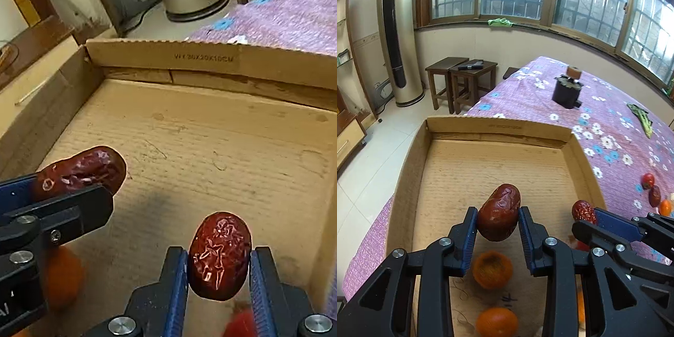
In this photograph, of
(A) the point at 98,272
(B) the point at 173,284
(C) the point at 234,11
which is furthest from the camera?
(C) the point at 234,11

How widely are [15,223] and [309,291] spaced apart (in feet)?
0.41

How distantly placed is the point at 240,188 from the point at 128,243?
0.07 meters

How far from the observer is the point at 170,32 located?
6.153 feet

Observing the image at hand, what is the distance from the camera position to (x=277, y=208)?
178mm

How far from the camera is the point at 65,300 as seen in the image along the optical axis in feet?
0.54

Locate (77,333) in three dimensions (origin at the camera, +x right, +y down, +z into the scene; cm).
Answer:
(-4.9, 8.3, 16.4)

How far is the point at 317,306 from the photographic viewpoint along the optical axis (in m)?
0.12

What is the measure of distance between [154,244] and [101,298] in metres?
0.04

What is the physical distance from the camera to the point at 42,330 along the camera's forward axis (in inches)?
6.67

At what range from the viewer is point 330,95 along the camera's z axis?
0.20 m

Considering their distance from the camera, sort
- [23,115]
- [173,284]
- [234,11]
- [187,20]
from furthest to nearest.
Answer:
1. [187,20]
2. [234,11]
3. [23,115]
4. [173,284]

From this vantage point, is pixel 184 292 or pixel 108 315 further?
pixel 108 315

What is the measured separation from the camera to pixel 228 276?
11.2 cm

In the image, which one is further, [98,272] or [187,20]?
[187,20]

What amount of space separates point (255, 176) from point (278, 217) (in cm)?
2.9

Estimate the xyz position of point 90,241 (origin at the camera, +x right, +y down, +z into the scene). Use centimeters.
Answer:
(-4.5, 4.1, 19.6)

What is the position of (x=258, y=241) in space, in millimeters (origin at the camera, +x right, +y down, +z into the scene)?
(44, 36, 170)

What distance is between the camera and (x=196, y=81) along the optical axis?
0.25 m

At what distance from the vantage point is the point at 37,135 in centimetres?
24.3

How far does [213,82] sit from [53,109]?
118mm

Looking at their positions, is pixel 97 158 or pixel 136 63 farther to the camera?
pixel 136 63
